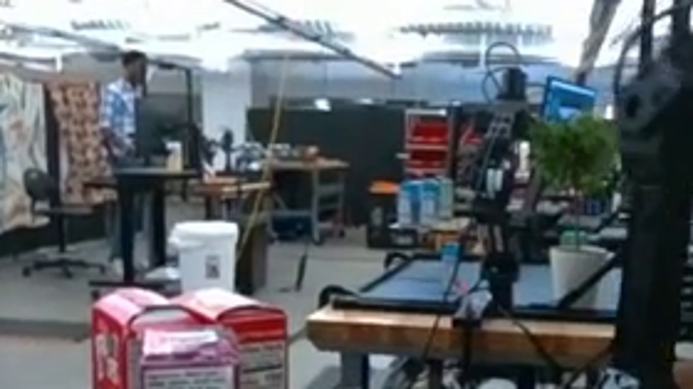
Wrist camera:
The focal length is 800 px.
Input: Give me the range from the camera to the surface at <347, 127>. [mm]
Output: 5370 mm
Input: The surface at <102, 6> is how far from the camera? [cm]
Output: 549.2 cm
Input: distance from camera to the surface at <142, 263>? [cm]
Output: 557.3 cm
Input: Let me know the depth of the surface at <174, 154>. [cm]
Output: 539.6 cm
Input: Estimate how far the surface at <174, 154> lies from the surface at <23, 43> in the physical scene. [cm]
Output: 118.6 cm
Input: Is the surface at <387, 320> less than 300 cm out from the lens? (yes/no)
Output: Yes
